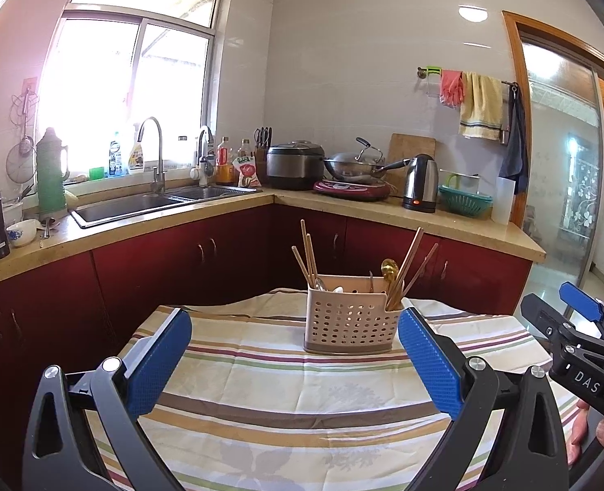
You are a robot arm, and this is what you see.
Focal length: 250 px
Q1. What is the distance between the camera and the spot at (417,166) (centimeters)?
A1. 88.5 centimeters

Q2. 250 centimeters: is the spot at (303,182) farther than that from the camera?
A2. No

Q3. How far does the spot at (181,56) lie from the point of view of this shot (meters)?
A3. 1.113 meters

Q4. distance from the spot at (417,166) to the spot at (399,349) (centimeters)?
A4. 71.4 centimeters

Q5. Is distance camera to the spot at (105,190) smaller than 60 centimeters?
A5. No

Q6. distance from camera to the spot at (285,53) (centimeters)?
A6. 147.7 centimeters

